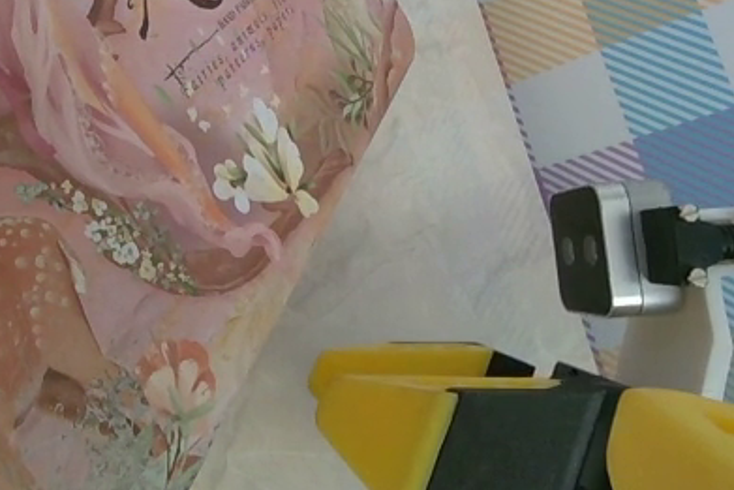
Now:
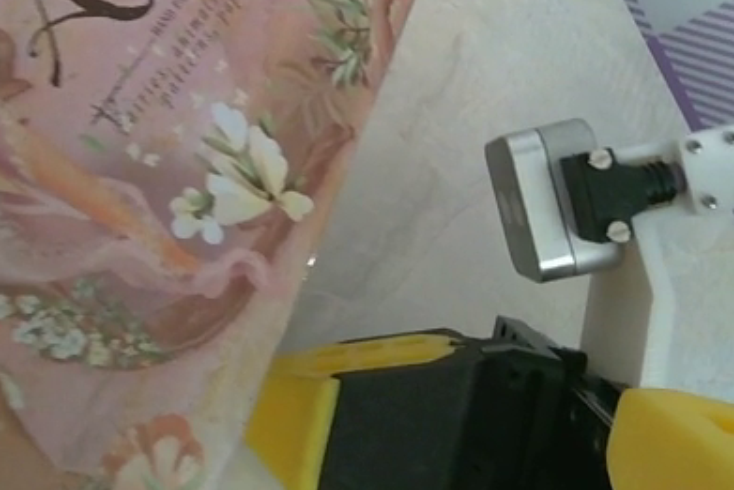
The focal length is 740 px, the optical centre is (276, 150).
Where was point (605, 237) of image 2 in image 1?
moved
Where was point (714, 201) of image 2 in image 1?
moved
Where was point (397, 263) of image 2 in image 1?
[332, 291]
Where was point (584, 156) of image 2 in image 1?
moved
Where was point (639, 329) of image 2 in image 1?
moved
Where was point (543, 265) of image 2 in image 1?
moved
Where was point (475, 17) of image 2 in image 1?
[411, 106]
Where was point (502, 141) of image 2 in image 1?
moved
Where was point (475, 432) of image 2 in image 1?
moved
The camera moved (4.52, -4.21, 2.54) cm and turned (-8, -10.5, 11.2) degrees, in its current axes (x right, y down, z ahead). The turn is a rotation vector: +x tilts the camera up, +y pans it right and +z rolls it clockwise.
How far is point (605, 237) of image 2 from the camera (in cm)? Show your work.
Match in image 1: it moved, so can't triangulate
Depth by eye ≈ 19.1 cm
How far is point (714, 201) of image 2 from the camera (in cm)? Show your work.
Match in image 1: it moved, so can't triangulate
Depth by eye ≈ 18.6 cm
